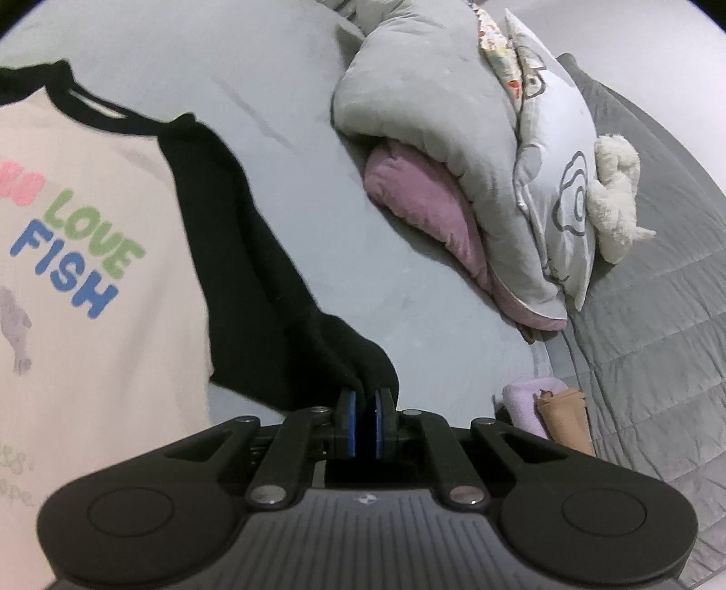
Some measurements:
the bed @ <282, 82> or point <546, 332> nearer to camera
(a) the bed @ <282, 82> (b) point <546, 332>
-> (a) the bed @ <282, 82>
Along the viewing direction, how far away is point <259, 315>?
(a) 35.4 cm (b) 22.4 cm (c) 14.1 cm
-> (b) 22.4 cm
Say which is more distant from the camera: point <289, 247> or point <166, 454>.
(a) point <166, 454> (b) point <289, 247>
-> (b) point <289, 247>
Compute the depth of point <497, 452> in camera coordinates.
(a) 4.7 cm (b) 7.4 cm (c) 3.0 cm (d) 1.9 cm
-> (b) 7.4 cm
